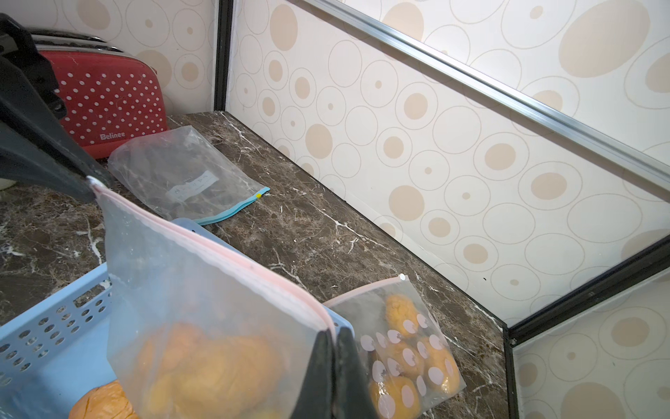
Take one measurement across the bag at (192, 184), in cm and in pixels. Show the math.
Actual size ~ 26.6 cm
Edges: (134, 138), (231, 215)
Size in the image = sqrt((231 - 134)**2 + (215 - 138)**2) = 124 px
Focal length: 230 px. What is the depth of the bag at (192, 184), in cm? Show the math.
Depth = focal length * actual size / size in the image = 230 * 26.6 / 124 = 49.3 cm
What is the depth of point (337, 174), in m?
0.780
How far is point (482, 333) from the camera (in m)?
0.574
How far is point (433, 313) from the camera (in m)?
0.562
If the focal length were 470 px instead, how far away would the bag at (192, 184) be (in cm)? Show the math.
Depth = focal length * actual size / size in the image = 470 * 26.6 / 124 = 100.8 cm
